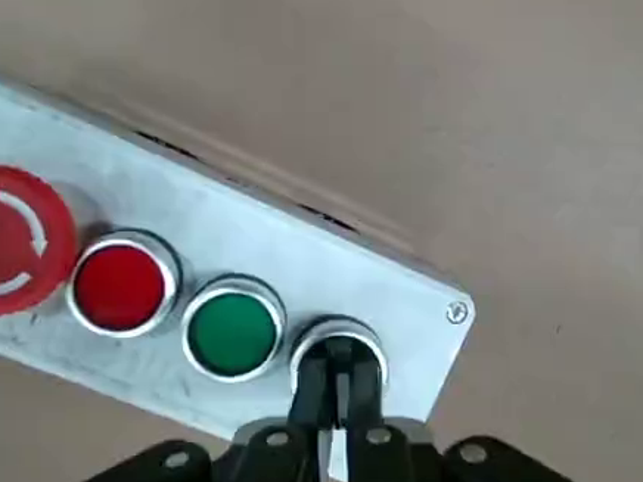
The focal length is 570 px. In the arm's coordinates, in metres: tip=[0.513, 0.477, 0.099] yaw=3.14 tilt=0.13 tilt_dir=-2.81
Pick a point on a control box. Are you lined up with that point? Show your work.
Control box: pixel (348, 257)
Spot straight below the gripper: (333, 300)
Error right in the image ≈ 0.002 m
Error up in the image ≈ 0.031 m
Image right, in the arm's axes = (cos(yaw), sin(yaw)) = (cos(3.14), sin(3.14)) = (-1.000, 0.002)
Image up, in the arm's axes = (-sin(yaw), cos(yaw)) = (-0.002, -1.000)
Move = error right * image right + error up * image up = 0.002 * (-1.000, 0.002) + 0.031 * (-0.002, -1.000) = (-0.002, -0.031) m
New position = tip + move = (0.513, 0.477) + (-0.002, -0.031) = (0.511, 0.446) m
Distance to move = sqrt((-0.002)^2 + (-0.031)^2) = 0.031 m
Lined up (within 0.02 m)? 0.031 >= 0.02, so no
